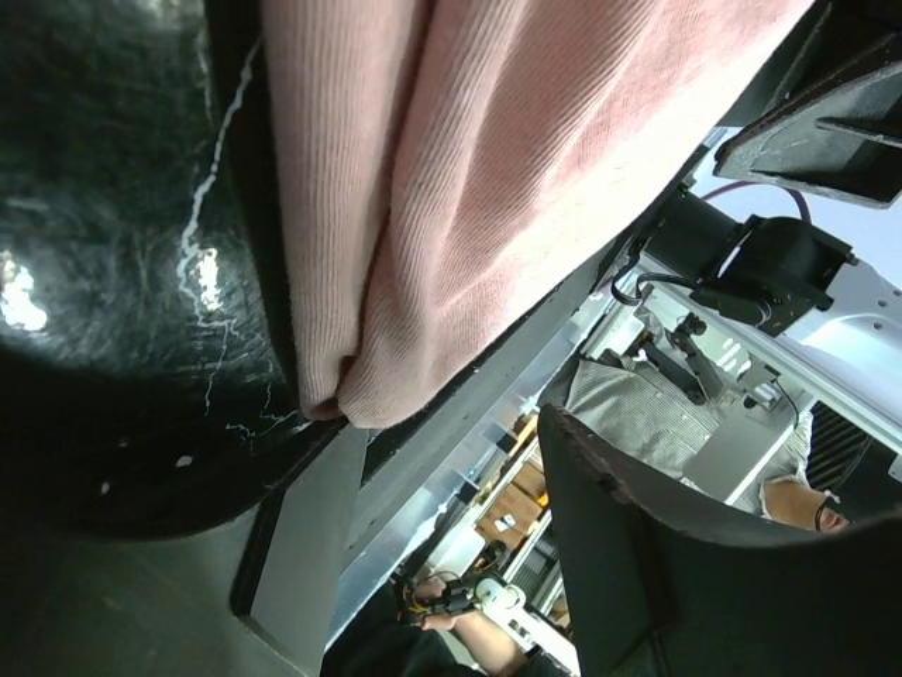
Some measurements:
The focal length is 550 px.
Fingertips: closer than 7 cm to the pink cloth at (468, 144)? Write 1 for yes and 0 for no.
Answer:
0
